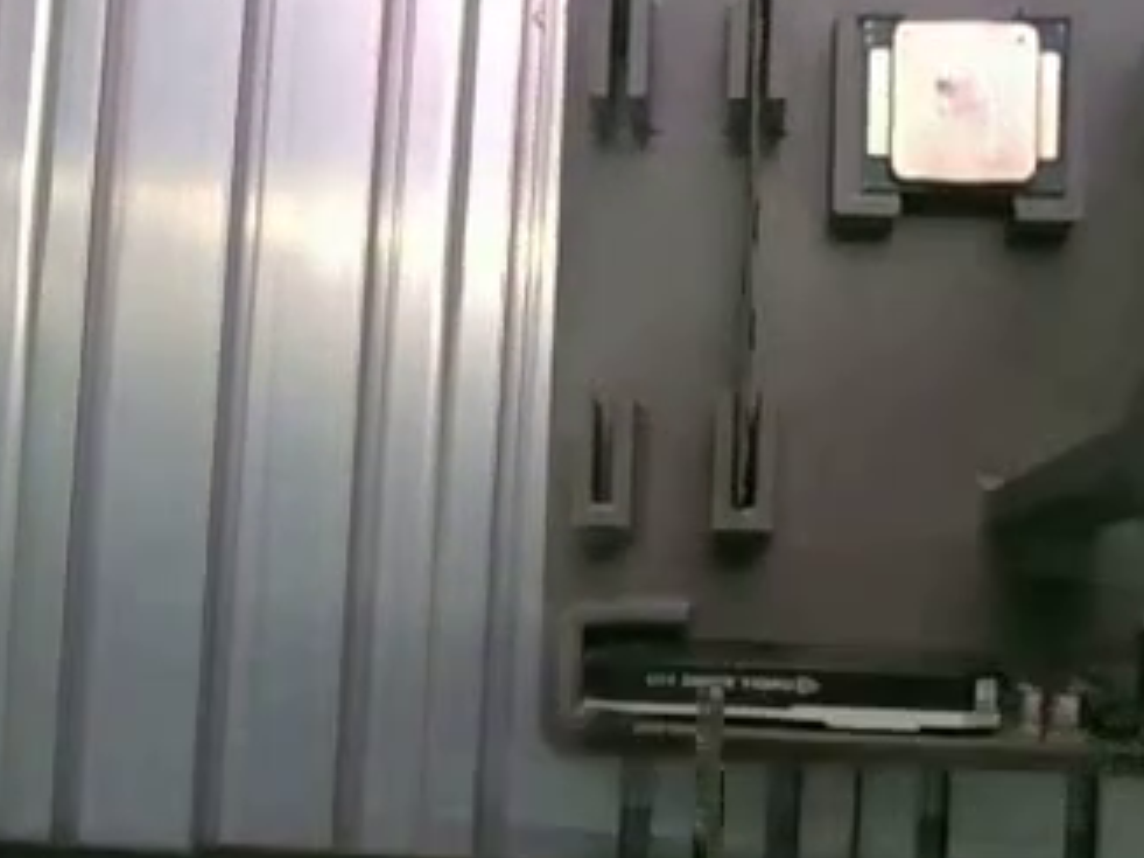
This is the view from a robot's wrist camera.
Input: What gripper opening do I need for the square silver processor chip?
Output: 4.3 cm
Input: Camera-to-square silver processor chip range?
Output: 35.6 cm
